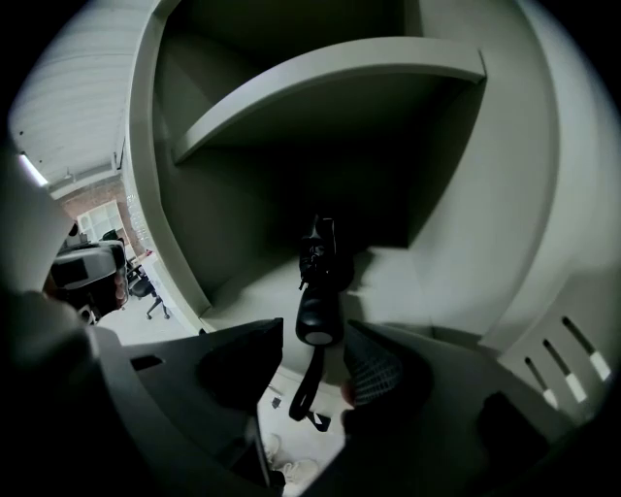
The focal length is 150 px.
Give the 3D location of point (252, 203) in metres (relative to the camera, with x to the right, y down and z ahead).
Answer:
(-0.114, -0.085, 0.266)

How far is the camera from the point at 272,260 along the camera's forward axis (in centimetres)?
26.9

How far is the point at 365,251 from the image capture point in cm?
26.5

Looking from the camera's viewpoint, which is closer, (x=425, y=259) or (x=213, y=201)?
(x=425, y=259)

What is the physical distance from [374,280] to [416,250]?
3.41 inches

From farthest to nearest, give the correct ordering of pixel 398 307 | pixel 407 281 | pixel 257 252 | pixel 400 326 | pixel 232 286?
pixel 257 252 > pixel 232 286 > pixel 407 281 > pixel 398 307 > pixel 400 326

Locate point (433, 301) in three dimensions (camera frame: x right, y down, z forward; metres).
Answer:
(0.126, 0.056, 0.121)

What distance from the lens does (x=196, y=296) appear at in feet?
0.494

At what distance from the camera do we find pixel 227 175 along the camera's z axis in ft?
0.678

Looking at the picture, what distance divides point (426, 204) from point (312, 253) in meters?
0.163

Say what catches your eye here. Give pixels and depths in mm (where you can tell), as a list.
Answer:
- shelf [330,82]
- black folded umbrella [319,277]: 152 mm

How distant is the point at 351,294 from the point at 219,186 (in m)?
0.247

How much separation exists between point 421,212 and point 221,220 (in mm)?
303

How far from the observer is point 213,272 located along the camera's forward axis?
20.0cm

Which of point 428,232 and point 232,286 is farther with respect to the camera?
point 232,286

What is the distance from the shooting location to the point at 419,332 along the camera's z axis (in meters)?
0.109

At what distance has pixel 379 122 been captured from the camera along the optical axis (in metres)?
0.146

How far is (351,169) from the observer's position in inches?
14.18
